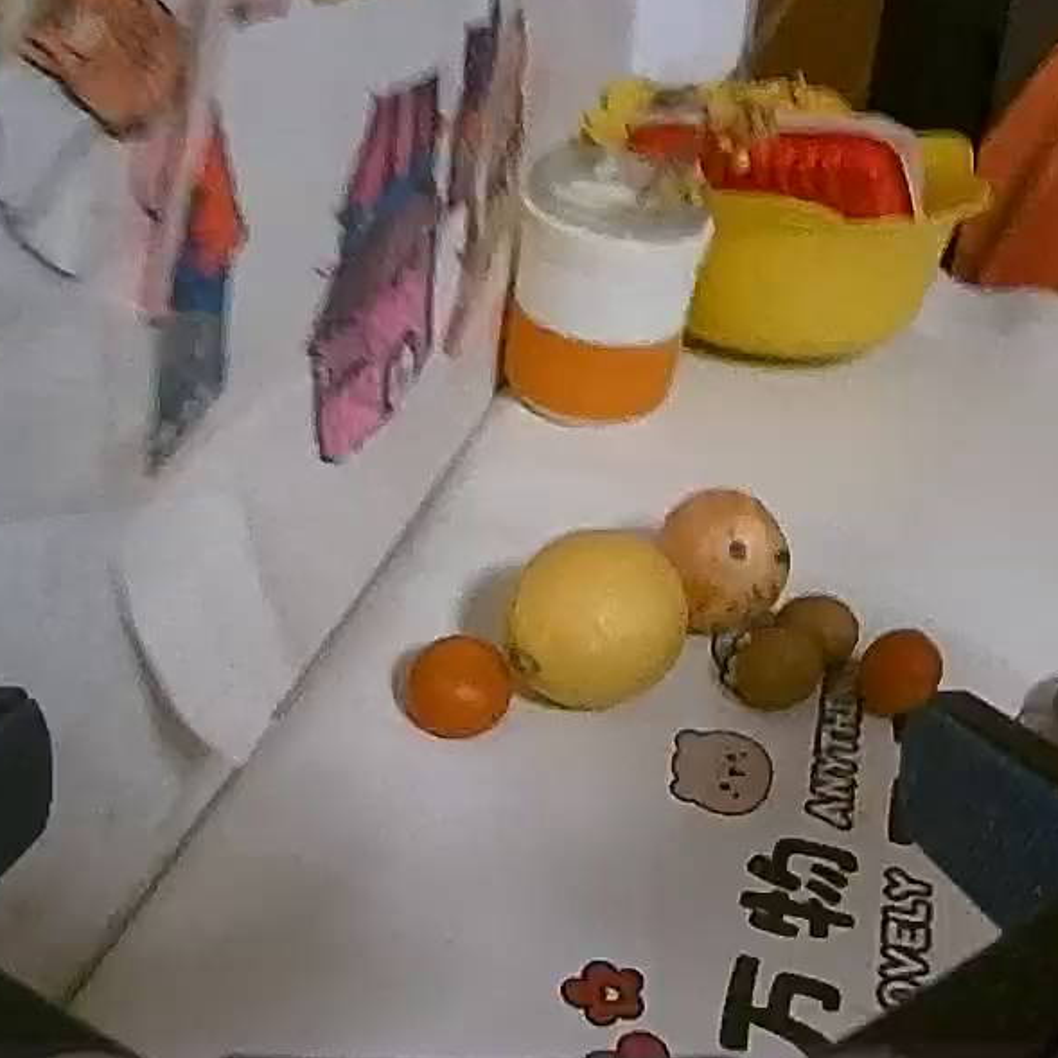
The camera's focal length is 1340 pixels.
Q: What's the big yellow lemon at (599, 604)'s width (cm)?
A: I'd estimate 5.8 cm.
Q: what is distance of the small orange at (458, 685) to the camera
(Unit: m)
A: About 0.400 m from the camera.
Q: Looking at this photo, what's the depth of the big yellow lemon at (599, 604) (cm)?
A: About 40.8 cm.
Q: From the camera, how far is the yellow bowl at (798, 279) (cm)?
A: The camera is 62.2 cm from the yellow bowl at (798, 279).
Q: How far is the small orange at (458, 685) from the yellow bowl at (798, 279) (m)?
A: Looks like 0.307 m.
